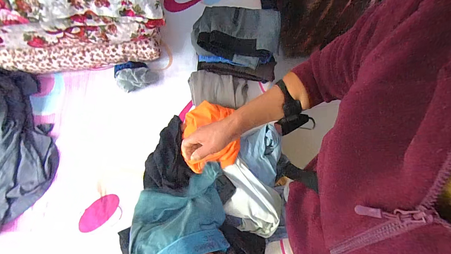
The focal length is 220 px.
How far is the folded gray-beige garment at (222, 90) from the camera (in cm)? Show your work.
Opposite edges: (187, 82), (248, 87)
Actual size ~ 23.2 cm
Apparent size = sqrt((248 - 187)**2 + (87 - 82)**2) = 61 px
Depth = focal length * actual size / apparent size = 220 * 23.2 / 61 = 83.7 cm
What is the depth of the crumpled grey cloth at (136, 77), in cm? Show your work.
Opposite edges: (114, 77), (159, 77)
Actual size ~ 17.6 cm
Apparent size = 159 - 114 = 45 px
Depth = focal length * actual size / apparent size = 220 * 17.6 / 45 = 86.0 cm
